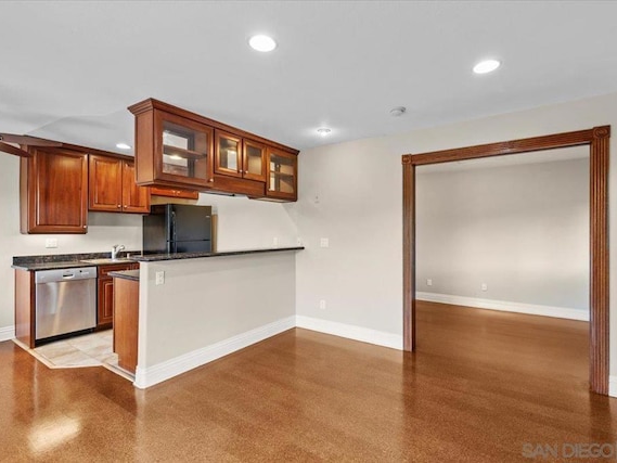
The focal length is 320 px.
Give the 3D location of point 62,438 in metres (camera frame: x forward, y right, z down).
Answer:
(2.05, -1.57, 1.32)

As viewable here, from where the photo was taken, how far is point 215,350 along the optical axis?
3.31m

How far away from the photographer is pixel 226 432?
82.6 inches

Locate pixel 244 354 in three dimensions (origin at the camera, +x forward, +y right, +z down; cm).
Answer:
(345, -69, 133)

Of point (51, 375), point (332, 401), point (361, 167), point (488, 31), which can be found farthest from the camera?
point (361, 167)

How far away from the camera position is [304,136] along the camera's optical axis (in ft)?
12.3

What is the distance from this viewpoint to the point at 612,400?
2.44 metres

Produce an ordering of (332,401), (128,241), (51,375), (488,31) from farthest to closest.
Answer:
(128,241) → (51,375) → (332,401) → (488,31)

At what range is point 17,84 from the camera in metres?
2.44

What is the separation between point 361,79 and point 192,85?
1285 mm

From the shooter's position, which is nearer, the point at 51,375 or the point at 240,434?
the point at 240,434

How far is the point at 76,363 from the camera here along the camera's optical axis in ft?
10.5

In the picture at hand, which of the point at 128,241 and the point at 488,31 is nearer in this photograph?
the point at 488,31

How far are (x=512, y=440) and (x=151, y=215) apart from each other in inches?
198

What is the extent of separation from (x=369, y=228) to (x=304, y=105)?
64.8 inches

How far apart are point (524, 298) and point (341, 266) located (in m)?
3.40

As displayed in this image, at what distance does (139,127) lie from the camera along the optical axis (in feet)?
9.26

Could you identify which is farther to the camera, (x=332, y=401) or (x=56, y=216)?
(x=56, y=216)

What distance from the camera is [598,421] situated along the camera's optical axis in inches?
85.5

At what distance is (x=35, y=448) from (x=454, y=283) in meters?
5.84

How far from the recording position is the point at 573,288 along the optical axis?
4801 millimetres

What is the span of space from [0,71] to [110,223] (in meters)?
2.82

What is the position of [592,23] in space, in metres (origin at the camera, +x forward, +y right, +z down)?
(1.69, 1.54, -1.13)
